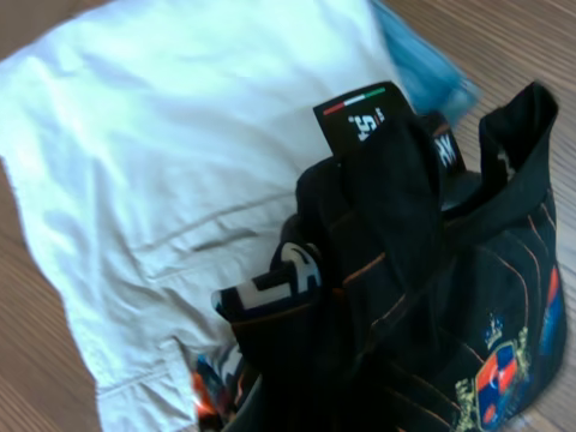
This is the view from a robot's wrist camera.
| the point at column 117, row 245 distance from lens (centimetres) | 25.2 |
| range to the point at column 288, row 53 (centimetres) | 21.8 |
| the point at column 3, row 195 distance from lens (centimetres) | 38.7 |
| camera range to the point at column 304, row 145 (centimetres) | 22.5 |
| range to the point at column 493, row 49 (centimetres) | 28.1 |
